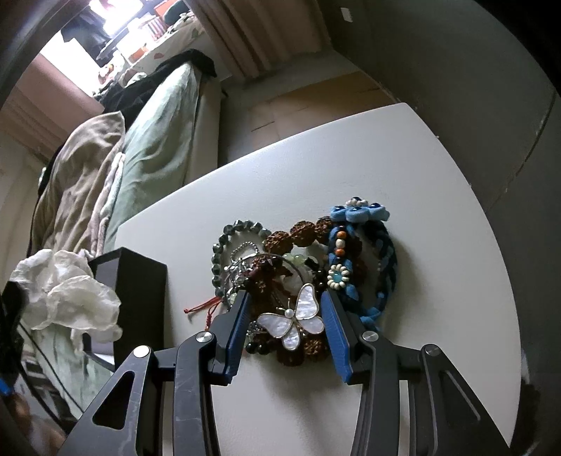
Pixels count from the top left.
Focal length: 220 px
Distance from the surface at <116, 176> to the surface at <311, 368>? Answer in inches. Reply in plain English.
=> The real-world distance between the surface at <311, 368> and the surface at <116, 176> is approximately 21.0 in.
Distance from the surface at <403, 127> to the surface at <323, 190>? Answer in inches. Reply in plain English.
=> The real-world distance between the surface at <323, 190> and the surface at <403, 127> is approximately 4.0 in.
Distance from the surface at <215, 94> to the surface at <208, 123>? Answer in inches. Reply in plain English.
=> The real-world distance between the surface at <208, 123> and the surface at <215, 94> is approximately 14.1 in.
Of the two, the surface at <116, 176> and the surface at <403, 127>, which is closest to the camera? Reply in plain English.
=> Of the surface at <116, 176> and the surface at <403, 127>, the lower depth value goes to the surface at <403, 127>.
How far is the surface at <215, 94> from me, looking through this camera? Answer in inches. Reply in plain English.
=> In camera coordinates, the surface at <215, 94> has a depth of 37.5 in.
